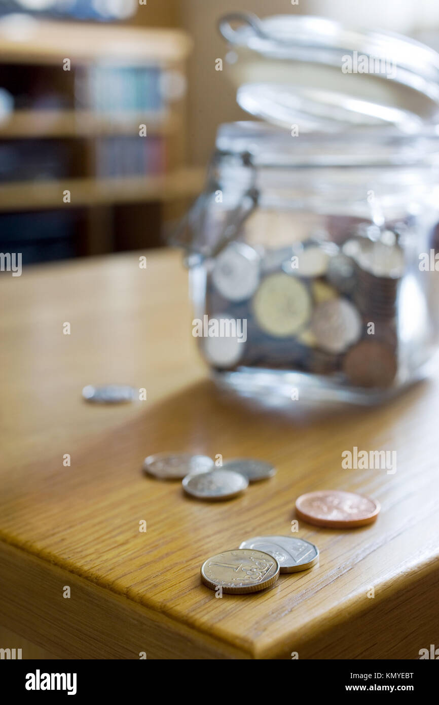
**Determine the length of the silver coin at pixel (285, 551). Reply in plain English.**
2.3 cm or so.

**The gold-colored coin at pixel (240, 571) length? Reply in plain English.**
2.2 cm or so.

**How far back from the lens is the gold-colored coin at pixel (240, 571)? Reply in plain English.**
Somewhere near 35.5 cm.

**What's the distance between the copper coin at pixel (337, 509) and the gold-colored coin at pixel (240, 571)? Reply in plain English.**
My estimate is 5.5 cm.

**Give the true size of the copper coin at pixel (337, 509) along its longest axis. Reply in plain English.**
Roughly 2.6 cm.

